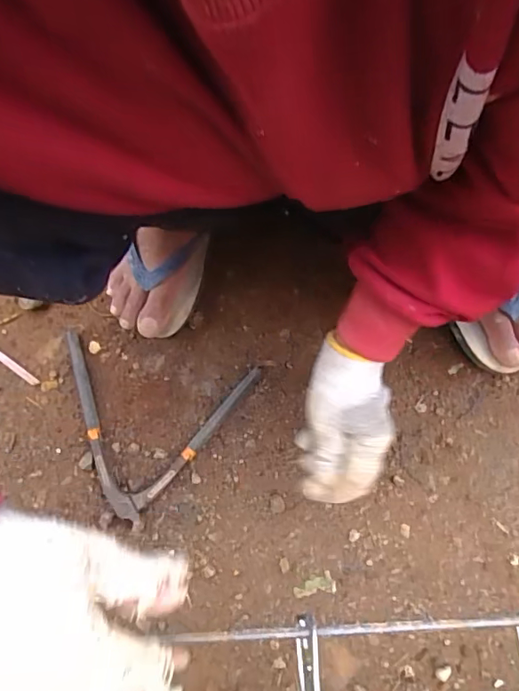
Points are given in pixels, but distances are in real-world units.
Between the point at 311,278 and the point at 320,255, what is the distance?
0.030 meters

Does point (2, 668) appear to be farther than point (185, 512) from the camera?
No

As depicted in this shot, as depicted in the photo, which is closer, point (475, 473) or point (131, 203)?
point (131, 203)

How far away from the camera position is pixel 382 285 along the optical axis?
14.21 inches

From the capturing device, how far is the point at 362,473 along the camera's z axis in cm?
41.9

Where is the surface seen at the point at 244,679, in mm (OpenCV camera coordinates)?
(-15, 337, 507)

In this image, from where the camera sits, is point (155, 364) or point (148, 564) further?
point (155, 364)

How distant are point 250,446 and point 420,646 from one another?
269 mm

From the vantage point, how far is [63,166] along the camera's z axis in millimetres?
224

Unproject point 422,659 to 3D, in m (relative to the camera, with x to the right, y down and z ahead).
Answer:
(0.168, 0.323, 0.517)

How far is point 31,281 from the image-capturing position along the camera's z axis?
271mm

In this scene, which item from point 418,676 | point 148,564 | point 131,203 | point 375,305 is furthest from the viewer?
point 418,676

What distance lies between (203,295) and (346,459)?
9.82 inches

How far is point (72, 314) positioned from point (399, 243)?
37.8cm

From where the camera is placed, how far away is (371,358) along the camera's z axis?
0.405m

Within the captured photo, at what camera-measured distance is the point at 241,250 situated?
0.587 m

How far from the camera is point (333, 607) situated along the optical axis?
0.523 m

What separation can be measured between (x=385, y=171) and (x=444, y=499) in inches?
16.56

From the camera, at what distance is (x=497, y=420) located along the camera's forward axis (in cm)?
56.7

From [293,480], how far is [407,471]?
12.5 cm

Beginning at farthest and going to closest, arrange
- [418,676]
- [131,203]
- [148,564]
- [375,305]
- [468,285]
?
[418,676] > [375,305] > [468,285] > [148,564] > [131,203]

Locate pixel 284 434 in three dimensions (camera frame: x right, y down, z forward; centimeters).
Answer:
(2.8, 9.7, 54.7)

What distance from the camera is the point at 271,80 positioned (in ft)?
0.611
